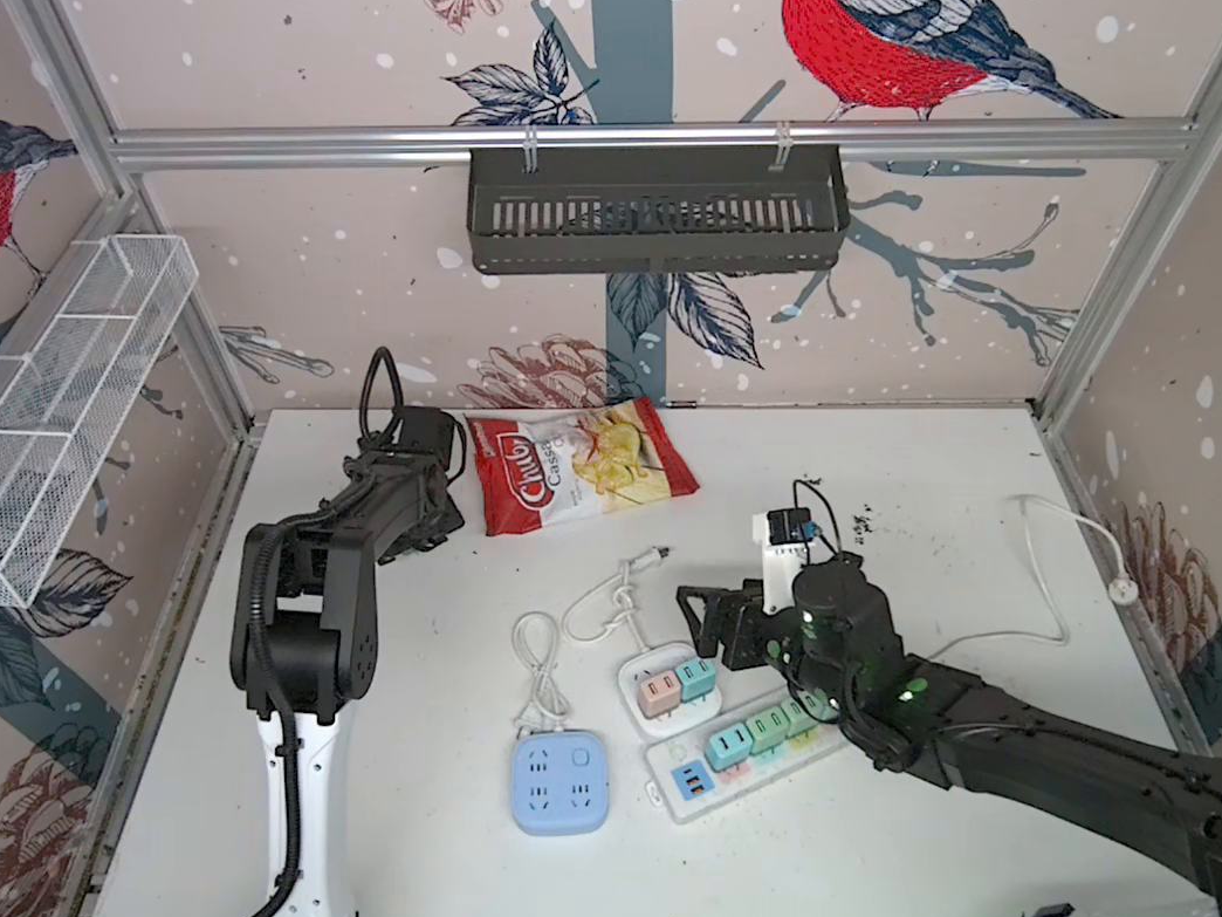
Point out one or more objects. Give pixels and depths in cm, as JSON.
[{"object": "pink charger plug", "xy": [658, 697], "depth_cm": 87.5}, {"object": "green charger plug", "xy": [763, 731], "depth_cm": 84.9}, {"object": "teal charger beside pink", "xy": [695, 678], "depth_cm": 88.6}, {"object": "red chips bag", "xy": [534, 470], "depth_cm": 109.8}, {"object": "white coiled cable", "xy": [536, 636], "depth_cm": 100.1}, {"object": "long white power strip", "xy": [774, 764], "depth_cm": 86.9}]
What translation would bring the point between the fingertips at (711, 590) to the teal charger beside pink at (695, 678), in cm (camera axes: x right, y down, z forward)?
-1.1, 9.6, 3.9
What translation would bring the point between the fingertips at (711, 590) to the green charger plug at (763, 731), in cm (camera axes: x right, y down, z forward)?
5.3, 14.0, 0.2
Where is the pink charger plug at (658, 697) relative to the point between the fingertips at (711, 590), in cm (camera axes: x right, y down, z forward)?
-5.1, 11.3, 2.8
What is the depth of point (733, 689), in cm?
95.7
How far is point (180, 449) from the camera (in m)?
1.146
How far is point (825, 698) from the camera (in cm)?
68.5
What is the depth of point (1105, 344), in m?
1.148
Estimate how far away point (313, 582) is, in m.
0.664
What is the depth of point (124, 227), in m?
0.950
